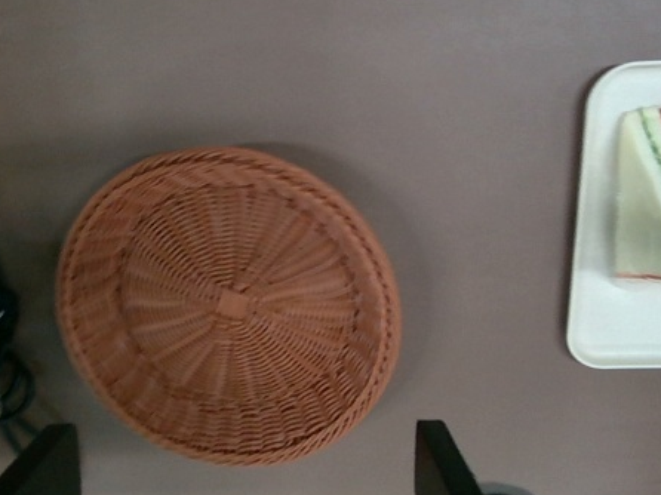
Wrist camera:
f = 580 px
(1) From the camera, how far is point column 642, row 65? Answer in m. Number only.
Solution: 0.446
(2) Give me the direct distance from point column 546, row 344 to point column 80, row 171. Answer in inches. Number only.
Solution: 17.7
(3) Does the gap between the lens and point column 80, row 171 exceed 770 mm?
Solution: no
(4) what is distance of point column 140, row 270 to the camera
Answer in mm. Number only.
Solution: 517
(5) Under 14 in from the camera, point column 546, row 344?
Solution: no
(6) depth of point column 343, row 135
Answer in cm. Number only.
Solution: 48.0
